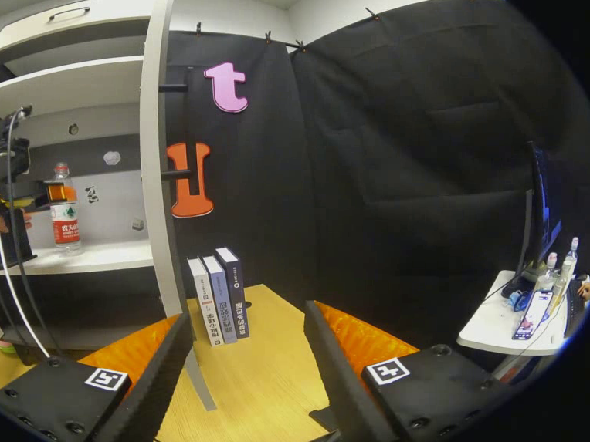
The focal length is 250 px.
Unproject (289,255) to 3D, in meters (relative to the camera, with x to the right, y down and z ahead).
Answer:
(-0.024, 0.188, 1.174)

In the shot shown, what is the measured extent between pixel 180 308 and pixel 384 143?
0.996m

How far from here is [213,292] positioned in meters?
0.612

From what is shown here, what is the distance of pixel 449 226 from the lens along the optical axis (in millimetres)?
832

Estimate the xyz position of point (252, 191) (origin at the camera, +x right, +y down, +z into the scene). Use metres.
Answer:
(-0.182, -0.143, 1.040)

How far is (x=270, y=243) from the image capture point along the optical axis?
1117mm

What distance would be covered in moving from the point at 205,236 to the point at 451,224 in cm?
98.5

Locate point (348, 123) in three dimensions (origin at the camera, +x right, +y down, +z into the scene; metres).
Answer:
(0.264, -0.493, 1.030)

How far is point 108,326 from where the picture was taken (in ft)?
1.492

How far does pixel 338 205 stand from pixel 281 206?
266 mm

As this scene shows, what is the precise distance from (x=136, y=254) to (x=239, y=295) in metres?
0.313

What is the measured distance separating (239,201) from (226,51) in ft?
2.804

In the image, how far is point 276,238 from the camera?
1127mm

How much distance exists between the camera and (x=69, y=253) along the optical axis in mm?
399

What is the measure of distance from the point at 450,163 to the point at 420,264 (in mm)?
466

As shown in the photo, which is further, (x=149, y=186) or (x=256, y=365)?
(x=256, y=365)

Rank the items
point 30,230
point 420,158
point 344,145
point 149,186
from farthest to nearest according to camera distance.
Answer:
point 344,145
point 420,158
point 30,230
point 149,186

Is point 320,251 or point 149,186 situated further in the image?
point 320,251

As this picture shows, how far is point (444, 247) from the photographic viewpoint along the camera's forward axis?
0.853 m

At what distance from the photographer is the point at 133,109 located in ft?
1.863

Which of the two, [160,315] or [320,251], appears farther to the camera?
[320,251]

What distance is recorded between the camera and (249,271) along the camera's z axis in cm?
108.3

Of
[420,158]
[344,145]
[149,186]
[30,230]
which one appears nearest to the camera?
[149,186]
